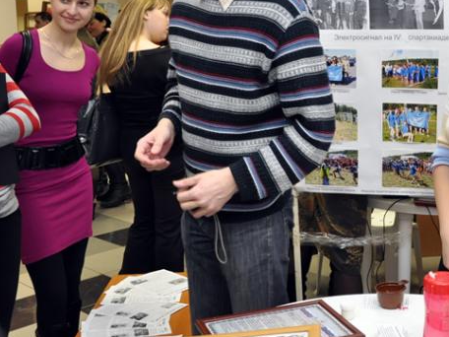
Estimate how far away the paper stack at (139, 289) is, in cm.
231.4
